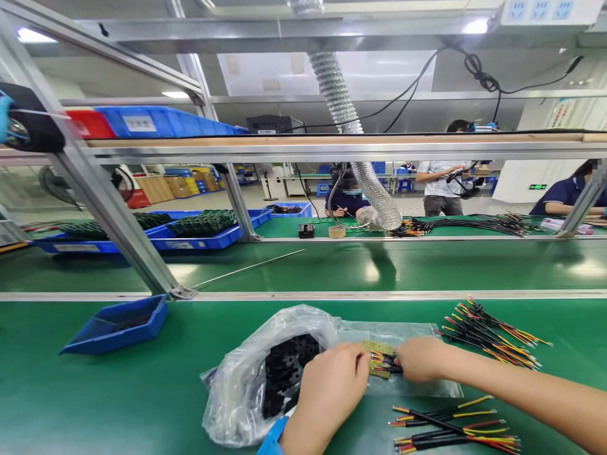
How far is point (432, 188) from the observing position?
1572 millimetres

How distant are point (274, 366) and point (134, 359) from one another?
341 millimetres

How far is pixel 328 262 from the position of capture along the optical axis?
31.03 inches

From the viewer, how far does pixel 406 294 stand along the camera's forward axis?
1.692 feet

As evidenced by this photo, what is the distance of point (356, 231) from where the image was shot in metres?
1.016

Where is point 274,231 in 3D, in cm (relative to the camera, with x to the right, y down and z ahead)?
(-16.2, 3.5, 135.3)

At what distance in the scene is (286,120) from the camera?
0.589m

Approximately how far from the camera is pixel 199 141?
0.454 metres

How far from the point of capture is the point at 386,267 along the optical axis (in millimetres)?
756

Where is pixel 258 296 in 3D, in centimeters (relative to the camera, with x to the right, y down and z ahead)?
(-11.7, 26.0, 62.1)

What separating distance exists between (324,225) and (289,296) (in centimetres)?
75.9

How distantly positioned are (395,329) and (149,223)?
1431 millimetres

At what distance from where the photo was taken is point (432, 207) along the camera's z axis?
161.0 centimetres

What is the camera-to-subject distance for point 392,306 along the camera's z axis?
18.77 inches

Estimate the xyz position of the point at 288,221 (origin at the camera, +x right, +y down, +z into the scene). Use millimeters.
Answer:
(-86, -48, 1437)
